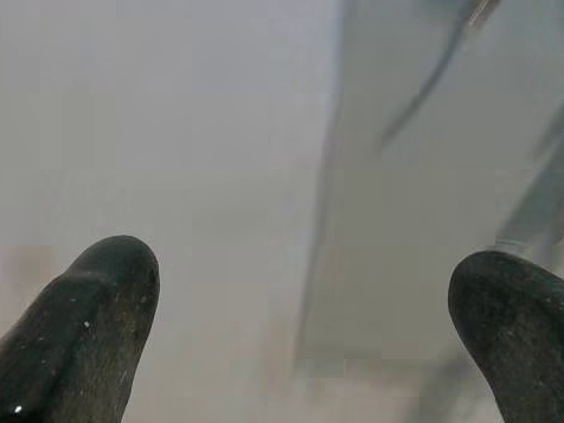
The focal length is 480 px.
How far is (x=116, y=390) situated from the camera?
0.079 metres

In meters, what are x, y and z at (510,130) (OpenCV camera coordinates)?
(0.099, -0.035, 0.211)

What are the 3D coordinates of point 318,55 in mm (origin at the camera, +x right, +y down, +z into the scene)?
(16, -68, 212)

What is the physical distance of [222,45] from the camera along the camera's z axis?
0.214 meters

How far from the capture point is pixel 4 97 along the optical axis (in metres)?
0.226

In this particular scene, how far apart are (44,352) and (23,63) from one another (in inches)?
8.00

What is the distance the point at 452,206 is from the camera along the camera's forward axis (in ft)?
0.726

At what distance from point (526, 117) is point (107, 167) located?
0.191 metres

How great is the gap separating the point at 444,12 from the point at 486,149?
6.1 centimetres

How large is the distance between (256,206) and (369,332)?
8.4cm

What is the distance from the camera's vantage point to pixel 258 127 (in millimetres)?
222

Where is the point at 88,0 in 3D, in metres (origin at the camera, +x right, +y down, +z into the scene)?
(-0.085, -0.093, 0.213)

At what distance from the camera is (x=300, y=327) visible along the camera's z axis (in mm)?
244

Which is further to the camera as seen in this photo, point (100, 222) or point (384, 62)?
point (100, 222)

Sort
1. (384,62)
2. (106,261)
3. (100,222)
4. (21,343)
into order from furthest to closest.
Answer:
(100,222)
(384,62)
(106,261)
(21,343)

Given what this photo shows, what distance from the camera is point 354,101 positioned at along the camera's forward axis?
0.705 ft

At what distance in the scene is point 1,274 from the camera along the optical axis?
249 mm

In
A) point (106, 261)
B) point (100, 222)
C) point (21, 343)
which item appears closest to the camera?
point (21, 343)

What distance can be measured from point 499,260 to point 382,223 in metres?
0.134

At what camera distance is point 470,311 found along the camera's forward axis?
0.095 meters

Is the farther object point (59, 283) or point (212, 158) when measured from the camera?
point (212, 158)

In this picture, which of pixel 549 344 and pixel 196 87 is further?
pixel 196 87

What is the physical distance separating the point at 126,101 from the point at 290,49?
79 millimetres
